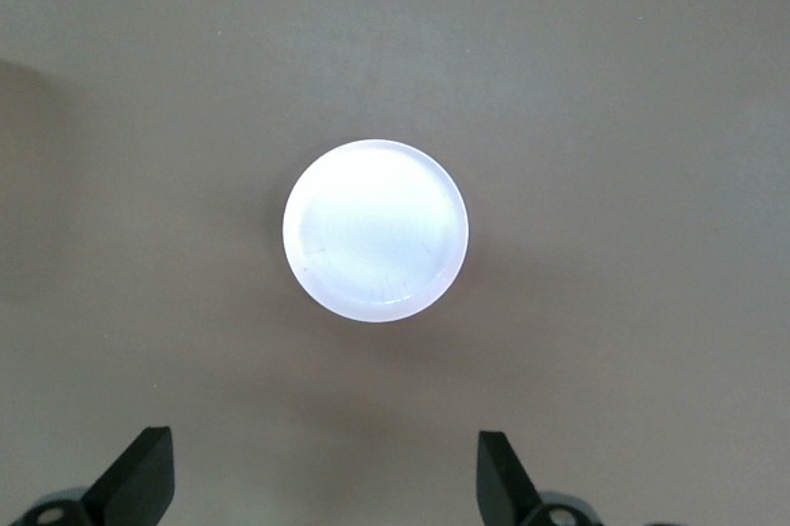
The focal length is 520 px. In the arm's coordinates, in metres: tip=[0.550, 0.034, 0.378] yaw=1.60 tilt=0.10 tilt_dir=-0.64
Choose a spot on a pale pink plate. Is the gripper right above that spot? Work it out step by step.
Pale pink plate: at (375, 232)
Going straight down, the gripper lands at: (374, 240)
Error right in the image ~ 0.002 m
Error up in the image ~ 0.009 m
Image right, in the arm's axes = (cos(yaw), sin(yaw)) = (cos(1.60), sin(1.60)) = (-0.029, 1.000)
Image up, in the arm's axes = (-sin(yaw), cos(yaw)) = (-1.000, -0.029)
Move = error right * image right + error up * image up = 0.002 * (-0.029, 1.000) + 0.009 * (-1.000, -0.029) = (-0.009, 0.002) m
Goal = tip + move = (0.550, 0.034) + (-0.009, 0.002) = (0.541, 0.036) m
Distance to move = sqrt((-0.009)**2 + 0.002**2) = 0.009 m
Lined up (within 0.02 m)? 0.009 < 0.02, so yes
